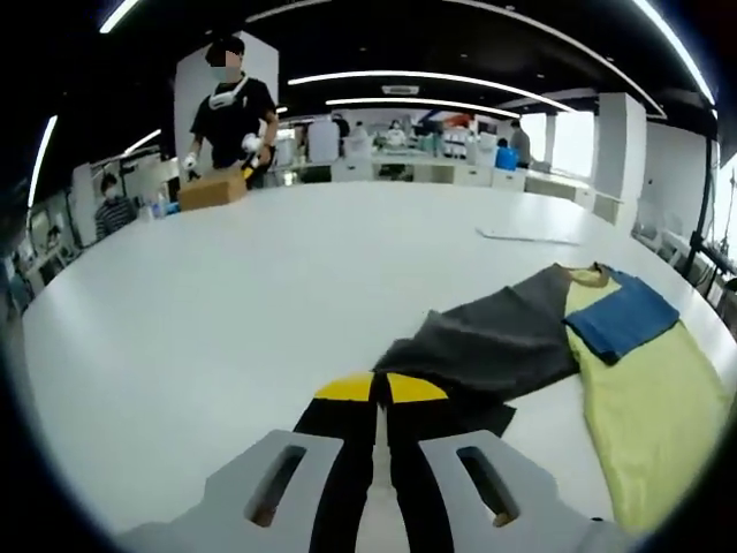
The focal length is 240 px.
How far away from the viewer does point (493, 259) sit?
358 mm

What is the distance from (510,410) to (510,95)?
23.166ft

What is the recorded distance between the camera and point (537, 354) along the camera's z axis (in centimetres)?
18.1

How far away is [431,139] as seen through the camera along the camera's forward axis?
5.105 meters

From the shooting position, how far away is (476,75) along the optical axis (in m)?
3.510

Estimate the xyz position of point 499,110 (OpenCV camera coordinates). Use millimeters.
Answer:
(3315, -4484, 5059)

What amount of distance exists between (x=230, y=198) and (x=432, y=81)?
5.819m

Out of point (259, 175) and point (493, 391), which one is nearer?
point (493, 391)

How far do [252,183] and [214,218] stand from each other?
1.649 ft

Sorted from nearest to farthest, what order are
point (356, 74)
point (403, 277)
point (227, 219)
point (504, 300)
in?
point (504, 300)
point (403, 277)
point (227, 219)
point (356, 74)

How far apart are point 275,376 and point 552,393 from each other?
234 mm

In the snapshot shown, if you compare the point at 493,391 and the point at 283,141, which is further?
the point at 283,141

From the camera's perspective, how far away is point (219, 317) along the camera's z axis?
24.0 centimetres

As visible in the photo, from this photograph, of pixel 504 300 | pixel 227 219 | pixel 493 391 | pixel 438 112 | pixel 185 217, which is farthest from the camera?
pixel 438 112

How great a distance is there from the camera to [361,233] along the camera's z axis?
1.496ft

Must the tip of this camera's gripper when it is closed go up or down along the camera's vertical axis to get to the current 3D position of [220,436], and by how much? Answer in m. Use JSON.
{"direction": "down", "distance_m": 0.070}

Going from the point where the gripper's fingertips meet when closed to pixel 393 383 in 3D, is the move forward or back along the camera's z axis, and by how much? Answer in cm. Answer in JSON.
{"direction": "back", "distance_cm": 2.3}

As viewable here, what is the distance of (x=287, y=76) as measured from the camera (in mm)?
3307

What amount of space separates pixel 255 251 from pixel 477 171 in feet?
7.379

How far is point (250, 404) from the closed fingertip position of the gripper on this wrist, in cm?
11.4

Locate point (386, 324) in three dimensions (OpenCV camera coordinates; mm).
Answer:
(7, 51, 238)

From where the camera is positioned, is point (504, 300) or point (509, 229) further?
point (509, 229)

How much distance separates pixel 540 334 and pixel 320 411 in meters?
0.223

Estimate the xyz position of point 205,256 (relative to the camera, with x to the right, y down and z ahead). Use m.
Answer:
(-0.338, -0.032, 0.390)

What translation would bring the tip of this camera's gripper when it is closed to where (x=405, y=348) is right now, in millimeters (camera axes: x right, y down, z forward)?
(24, 11, 67)

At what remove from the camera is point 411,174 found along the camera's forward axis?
465.9cm

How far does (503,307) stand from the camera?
0.825 ft
